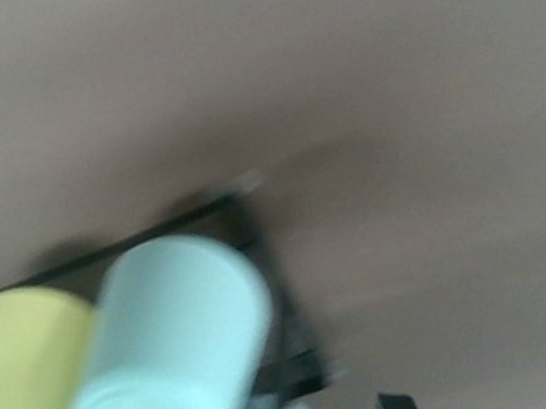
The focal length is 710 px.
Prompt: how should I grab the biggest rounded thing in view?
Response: Get a sharper view first, then grip it gently around its sides without bumping its neighbours.

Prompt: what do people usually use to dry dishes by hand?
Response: A tea towel

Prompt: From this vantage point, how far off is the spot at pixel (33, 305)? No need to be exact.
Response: About 32cm

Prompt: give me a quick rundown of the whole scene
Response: The view is blurry, with a plain brownish-grey surface filling most of it. At the lower left, a pale blue-green rounded object and a yellow one sit by a dark, straight-edged frame or tray. A small dark shape also pokes in at the bottom edge.

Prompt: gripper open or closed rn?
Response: Can't tell from this view

